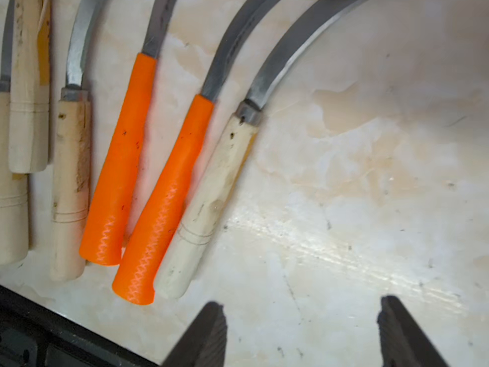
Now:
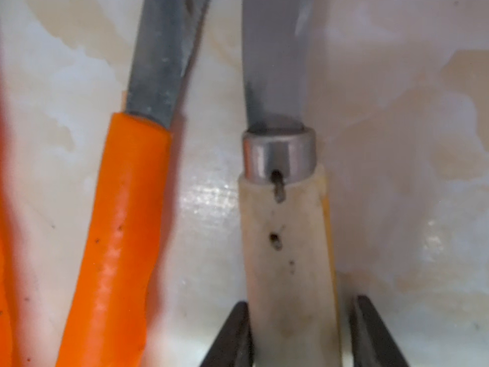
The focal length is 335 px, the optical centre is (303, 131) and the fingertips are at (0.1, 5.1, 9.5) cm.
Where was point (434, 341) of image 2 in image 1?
[303, 210]
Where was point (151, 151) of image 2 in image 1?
[205, 109]
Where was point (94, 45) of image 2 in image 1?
[193, 70]
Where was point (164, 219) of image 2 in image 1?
[204, 136]
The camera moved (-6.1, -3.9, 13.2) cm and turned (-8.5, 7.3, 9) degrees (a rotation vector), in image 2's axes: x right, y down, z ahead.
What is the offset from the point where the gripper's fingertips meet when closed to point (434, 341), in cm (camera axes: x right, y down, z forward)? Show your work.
Same point in image 1: (303, 210)
Lens distortion: small
Without the rotation = (303, 210) rotated by (8.5, -7.3, -9) degrees = (269, 162)
Disparity in y = 162 - 341 = -179 px
Pixels from centre = 162 - 131 = 31 px
Depth = (focal length * move down - pixels from centre * move ahead) / disparity = (335 * (-3.9) - 31 * 13.2) / (-179) = (-1306.5 - 409.2) / (-179) = -1715.7 / (-179) = 9.6 cm
Right of the camera ~ 3.8 cm
Down from the camera ~ 5.6 cm
Offset = (right, down, depth) - fingertips = (3.8, 5.6, 9.6) - (0.1, 5.1, 9.5) = (3.7, 0.5, 0.1) cm
Would the fingertips close on that exact spot? maybe
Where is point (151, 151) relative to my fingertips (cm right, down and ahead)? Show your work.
Same point in image 1: (205, 109)
Lens distortion: small
Without the rotation = (205, 109) rotated by (8.5, -7.3, -9) degrees = (148, 76)
Disparity in y = 76 - 151 = -75 px
Pixels from centre = 76 - 131 = -55 px
Depth = (focal length * move down - pixels from centre * move ahead) / disparity = (335 * (-3.9) - (-55) * 13.2) / (-75) = (-1306.5 - (-726)) / (-75) = -580.5 / (-75) = 7.7 cm
Right of the camera = (x - centre x) * depth / focal length = (151 - 303) * 7.7 / 335 = -3.5 cm
Down from the camera = (y - centre y) * depth / focal length = (151 - 131) * 7.7 / 335 = 0.5 cm
Offset = (right, down, depth) - fingertips = (-3.5, 0.5, 7.7) - (0.1, 5.1, 9.5) = (-3.6, -4.6, -1.8) cm
Would the fingertips close on that exact spot? no
